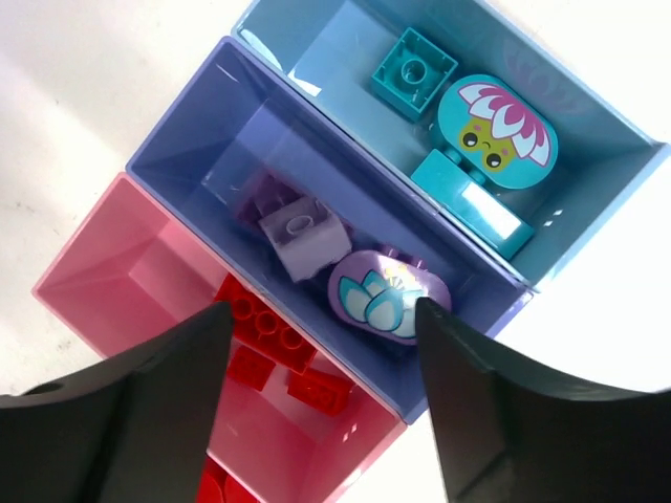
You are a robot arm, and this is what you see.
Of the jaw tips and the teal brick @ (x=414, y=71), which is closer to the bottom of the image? the jaw tips
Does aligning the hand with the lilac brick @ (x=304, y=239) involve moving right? no
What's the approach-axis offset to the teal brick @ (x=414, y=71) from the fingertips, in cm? 13.0 cm
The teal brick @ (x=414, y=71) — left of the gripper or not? no
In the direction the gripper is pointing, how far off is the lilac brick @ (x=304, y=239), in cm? 5.2 cm
